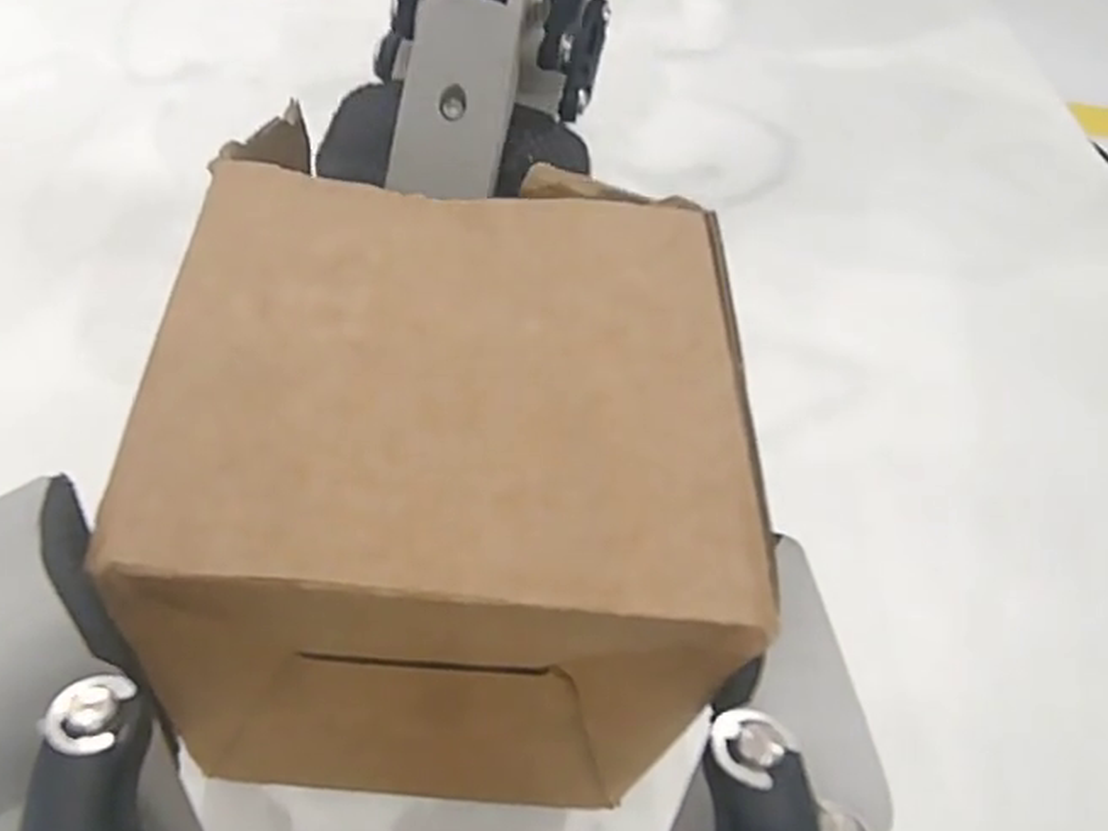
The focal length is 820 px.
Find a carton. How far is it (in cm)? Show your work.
Position in the image: (436, 446)
Edge pixels: (116, 457), (765, 528)
Size in pixels = sqrt((765 - 116)^2 + (528 - 457)^2) = 653 px
Physical size ≈ 7.8 cm
Distance from the camera = focal length * physical size / size in pixels = 820 * 7.8 / 653 = 9.8 cm
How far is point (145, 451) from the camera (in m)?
0.097
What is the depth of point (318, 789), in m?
0.160
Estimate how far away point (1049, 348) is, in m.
0.242
